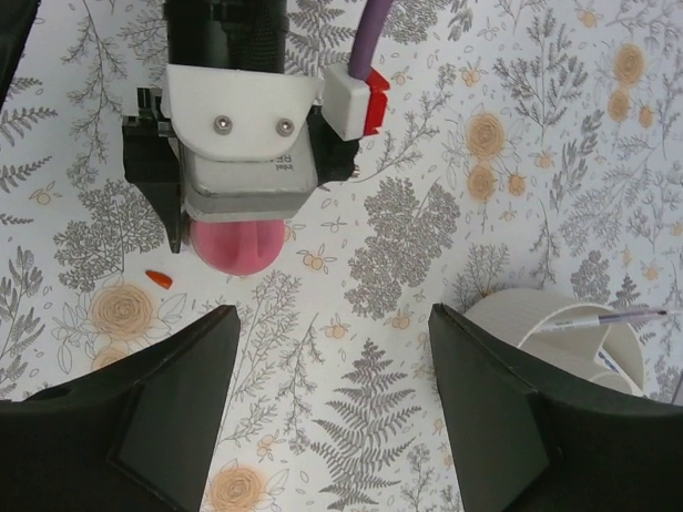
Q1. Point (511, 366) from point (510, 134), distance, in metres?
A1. Just about 0.35 m.

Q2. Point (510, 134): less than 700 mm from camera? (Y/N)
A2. Y

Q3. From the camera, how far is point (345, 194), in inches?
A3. Point (345, 194) sits about 14 in away.

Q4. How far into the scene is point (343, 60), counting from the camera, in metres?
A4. 0.34 m from the camera.

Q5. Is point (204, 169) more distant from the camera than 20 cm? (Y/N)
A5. N

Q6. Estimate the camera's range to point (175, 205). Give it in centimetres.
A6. Its depth is about 23 cm.

